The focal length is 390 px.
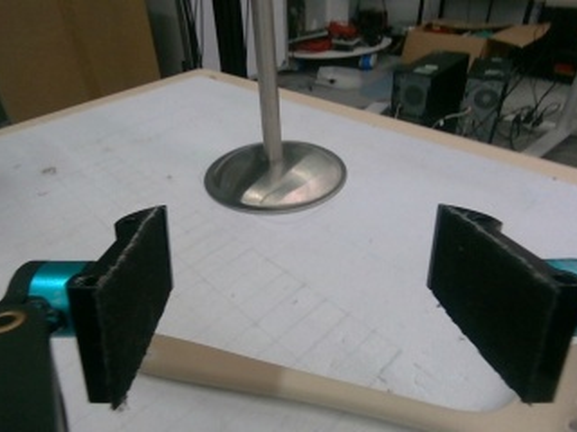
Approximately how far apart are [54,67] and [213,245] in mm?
1842

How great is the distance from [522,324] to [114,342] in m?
0.074

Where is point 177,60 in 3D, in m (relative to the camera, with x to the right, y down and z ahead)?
(-0.660, -0.927, 2.276)

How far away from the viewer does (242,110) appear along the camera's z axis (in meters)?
0.571

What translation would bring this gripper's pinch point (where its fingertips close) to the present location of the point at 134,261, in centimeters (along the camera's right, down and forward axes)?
(-3.2, 0.3, -3.5)

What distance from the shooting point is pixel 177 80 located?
2.404 ft

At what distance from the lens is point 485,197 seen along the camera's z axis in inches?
14.36

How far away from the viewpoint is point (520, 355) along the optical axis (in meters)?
0.075

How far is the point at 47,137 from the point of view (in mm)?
527

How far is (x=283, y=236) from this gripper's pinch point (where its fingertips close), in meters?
0.216

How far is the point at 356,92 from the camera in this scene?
2563mm

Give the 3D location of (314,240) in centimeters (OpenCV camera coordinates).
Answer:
(2.1, 2.0, 32.3)

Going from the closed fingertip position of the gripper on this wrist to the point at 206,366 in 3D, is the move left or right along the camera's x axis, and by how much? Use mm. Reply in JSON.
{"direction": "left", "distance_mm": 46}

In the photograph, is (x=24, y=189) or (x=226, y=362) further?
(x=24, y=189)

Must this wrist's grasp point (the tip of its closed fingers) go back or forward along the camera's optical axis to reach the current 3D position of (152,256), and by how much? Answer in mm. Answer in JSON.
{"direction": "back", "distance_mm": 25}

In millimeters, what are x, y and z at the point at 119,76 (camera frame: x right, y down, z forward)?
(-839, -696, 1883)

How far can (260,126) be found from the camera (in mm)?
519

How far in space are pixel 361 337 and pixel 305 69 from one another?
2.995 metres

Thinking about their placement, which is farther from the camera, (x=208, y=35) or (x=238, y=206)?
(x=208, y=35)

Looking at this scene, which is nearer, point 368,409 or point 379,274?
point 368,409

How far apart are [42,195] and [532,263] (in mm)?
448

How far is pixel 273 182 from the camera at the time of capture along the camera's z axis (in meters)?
0.386

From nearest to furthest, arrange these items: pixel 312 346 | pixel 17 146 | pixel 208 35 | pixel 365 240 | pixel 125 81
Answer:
pixel 312 346
pixel 365 240
pixel 17 146
pixel 208 35
pixel 125 81

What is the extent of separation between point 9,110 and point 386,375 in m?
2.050

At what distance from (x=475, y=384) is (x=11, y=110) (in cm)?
207.9

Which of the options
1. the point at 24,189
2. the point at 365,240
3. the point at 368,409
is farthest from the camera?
the point at 24,189

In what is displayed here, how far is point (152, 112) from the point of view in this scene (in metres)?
0.585
